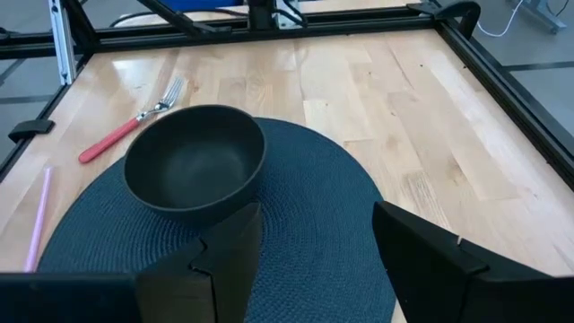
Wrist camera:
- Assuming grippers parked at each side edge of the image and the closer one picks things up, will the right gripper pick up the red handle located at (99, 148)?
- no
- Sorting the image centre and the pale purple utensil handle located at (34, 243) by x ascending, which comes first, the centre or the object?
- the object
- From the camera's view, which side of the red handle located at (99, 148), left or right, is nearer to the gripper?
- right
